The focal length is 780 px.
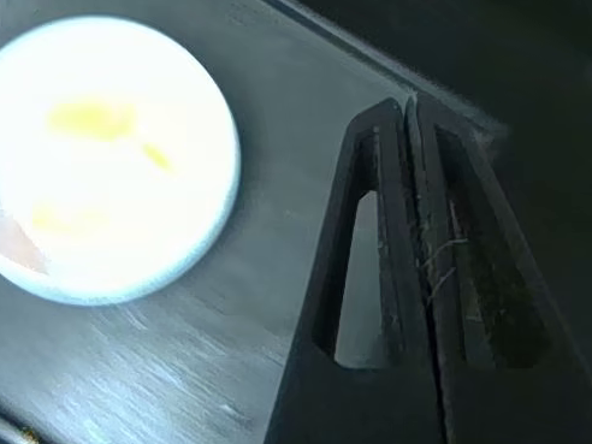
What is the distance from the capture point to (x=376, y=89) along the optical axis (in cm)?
39.5

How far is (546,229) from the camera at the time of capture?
0.40m

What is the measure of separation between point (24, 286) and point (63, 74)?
0.10 metres

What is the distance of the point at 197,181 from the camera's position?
35.8 cm

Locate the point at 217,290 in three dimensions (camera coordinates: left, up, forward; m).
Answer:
(0.037, -0.032, 0.376)

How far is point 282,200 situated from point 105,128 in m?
0.09

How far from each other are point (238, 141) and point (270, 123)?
18mm

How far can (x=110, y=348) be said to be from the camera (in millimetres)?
371

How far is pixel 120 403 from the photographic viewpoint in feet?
1.21

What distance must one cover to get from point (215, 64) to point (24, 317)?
0.15 m

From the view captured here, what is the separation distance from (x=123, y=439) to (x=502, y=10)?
0.29 metres

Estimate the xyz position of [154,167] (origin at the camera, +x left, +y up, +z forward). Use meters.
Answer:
(0.066, 0.026, 0.368)

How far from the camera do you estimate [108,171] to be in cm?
37.0

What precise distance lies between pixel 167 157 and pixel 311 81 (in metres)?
0.08

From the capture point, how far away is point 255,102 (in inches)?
15.38

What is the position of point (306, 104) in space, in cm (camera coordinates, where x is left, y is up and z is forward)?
(-0.6, 6.1, 39.2)

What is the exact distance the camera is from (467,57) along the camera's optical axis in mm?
406

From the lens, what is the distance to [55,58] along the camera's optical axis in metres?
0.35
